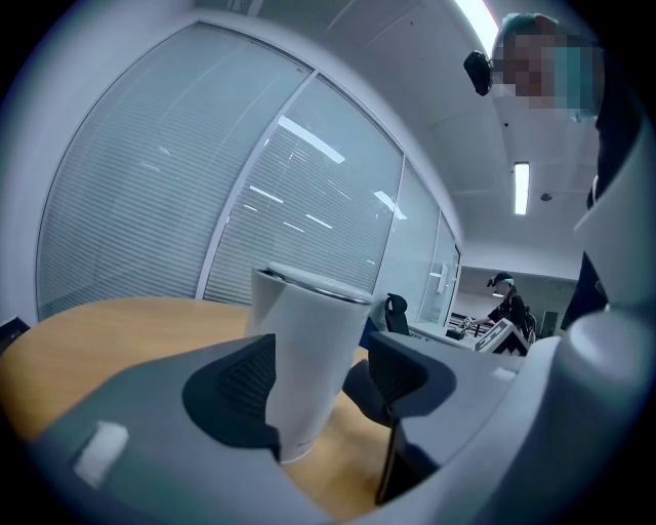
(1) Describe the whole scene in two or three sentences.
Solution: A gripper's two jaws with dark ribbed pads are positioned around a white, cup-like container on a round wooden-looking table. Behind it is a row of glass panels with horizontal blinds, in a room with bright ceiling lights. A person with a blurred face stands at the upper right, and another person wearing a dark cap is further back.
(2) how far away is the point near <306, 353> from the camera in this shot
[centimetres]
Solution: About 12.7 cm
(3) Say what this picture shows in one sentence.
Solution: A fisheye view shows a gripper around a white, cup-like container on a table in an office-like room, with two people in view.
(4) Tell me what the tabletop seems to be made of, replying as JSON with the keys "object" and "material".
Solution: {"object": "tabletop", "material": "wood or wood-look laminate"}
